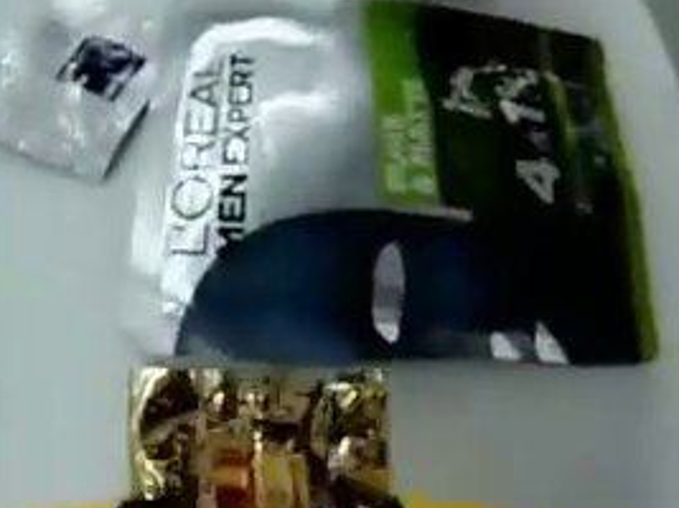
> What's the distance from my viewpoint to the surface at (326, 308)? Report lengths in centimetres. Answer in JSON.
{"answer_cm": 13.3}
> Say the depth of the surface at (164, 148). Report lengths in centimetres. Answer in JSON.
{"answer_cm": 14.1}
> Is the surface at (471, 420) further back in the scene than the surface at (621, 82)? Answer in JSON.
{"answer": false}
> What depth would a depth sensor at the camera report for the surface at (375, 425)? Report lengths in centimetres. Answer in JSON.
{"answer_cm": 12.5}
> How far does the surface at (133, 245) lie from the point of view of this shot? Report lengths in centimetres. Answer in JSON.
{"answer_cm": 13.2}
